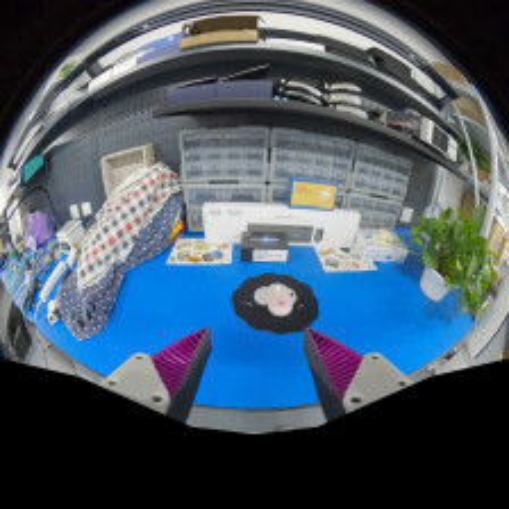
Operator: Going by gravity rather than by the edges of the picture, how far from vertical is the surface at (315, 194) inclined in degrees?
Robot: 1
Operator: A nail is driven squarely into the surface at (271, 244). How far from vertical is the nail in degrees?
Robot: 6
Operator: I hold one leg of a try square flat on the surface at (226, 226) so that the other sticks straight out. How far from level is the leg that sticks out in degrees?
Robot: 1
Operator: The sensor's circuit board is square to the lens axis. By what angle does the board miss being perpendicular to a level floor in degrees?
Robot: 37
